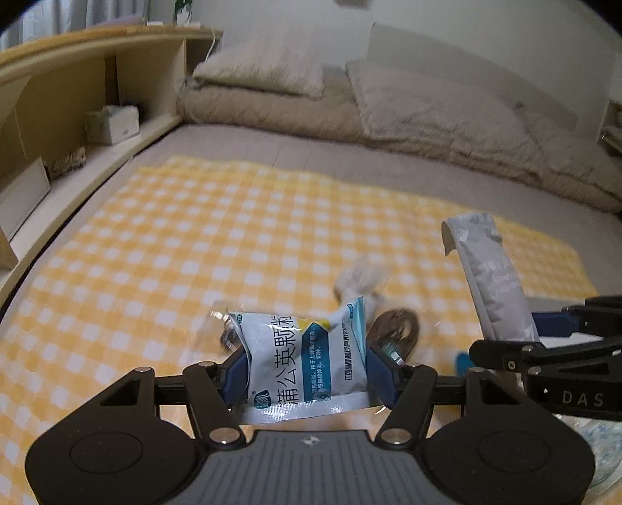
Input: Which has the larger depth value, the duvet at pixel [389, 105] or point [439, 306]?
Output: duvet at pixel [389, 105]
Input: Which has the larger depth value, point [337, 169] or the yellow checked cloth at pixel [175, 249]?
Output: point [337, 169]
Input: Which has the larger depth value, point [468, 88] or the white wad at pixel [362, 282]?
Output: point [468, 88]
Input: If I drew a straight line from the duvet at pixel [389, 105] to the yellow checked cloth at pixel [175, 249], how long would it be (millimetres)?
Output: 699
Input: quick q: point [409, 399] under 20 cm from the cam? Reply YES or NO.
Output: YES
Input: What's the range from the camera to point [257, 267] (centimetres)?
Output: 34.3
